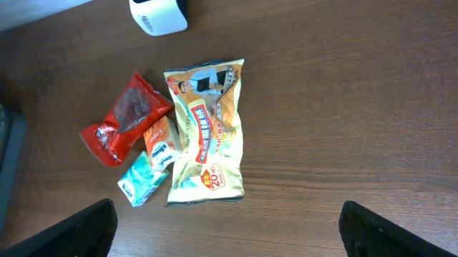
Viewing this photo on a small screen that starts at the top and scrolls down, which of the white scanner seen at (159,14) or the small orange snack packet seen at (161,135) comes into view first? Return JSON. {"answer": "the white scanner"}
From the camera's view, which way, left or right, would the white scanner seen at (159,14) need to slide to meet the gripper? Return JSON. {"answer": "right"}
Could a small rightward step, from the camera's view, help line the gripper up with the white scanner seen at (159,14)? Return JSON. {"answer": "no"}
